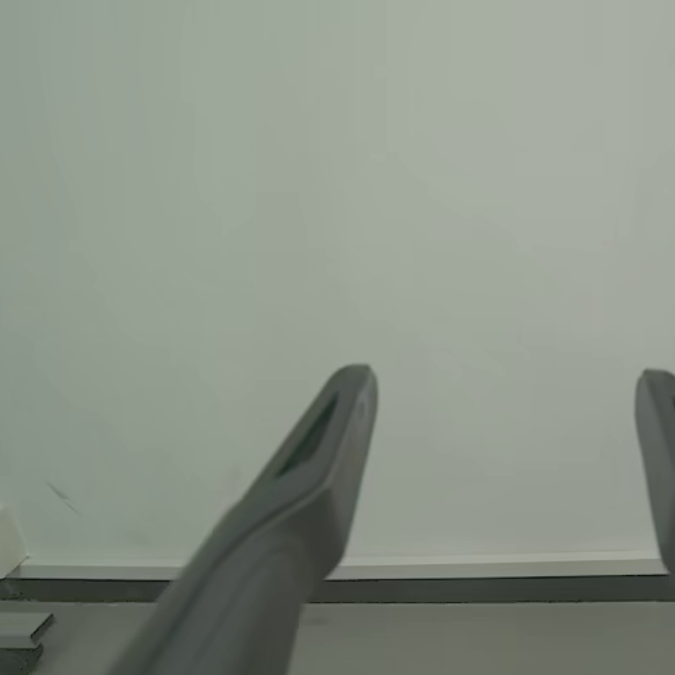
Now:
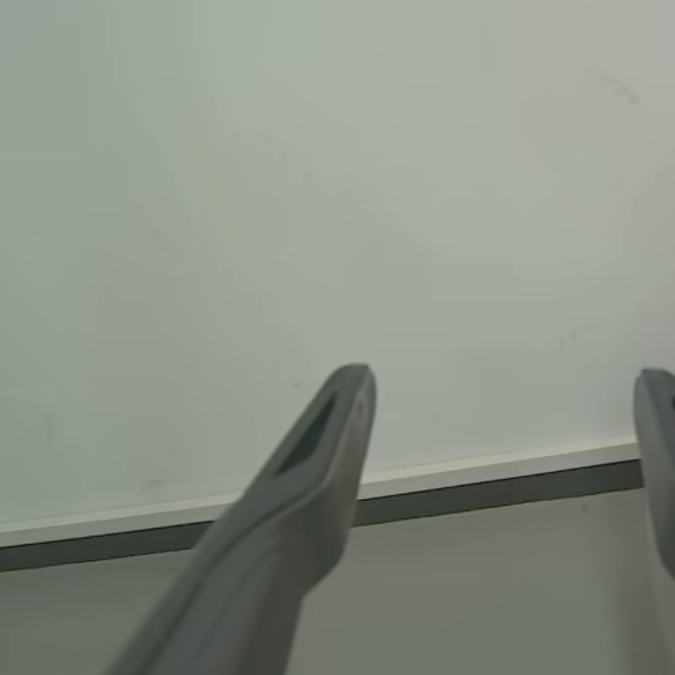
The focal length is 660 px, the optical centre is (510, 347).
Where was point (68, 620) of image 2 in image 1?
hidden
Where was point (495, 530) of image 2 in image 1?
[606, 623]
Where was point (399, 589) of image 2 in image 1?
[515, 666]
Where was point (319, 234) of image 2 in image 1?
[485, 340]
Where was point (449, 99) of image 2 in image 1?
[610, 239]
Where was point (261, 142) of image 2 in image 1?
[450, 263]
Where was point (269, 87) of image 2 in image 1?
[463, 221]
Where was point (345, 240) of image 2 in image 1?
[506, 347]
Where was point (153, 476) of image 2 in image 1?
hidden
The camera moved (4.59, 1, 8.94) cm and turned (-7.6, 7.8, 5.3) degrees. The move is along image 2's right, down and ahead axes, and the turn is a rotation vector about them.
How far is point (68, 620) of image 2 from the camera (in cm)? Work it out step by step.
In image 1: hidden, so can't triangulate
Estimated depth ≈ 71.7 cm
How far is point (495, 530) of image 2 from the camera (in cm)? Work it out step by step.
In image 1: (606, 623)
Lens distortion: small
Corrected for the turn = (606, 623) rotated by (7.6, -7.8, -5.3) degrees = (533, 517)
Shift in x = 533 - 495 = 38 px
Pixels from centre = 533 - 510 = 23 px
Depth = (focal length * move right - pixels from centre * move ahead) / shift = (660 * 4.59 - 23 * 8.94) / 38 = (3029.4 - 205.62) / 38 = 2823.78 / 38 = 74.3 cm
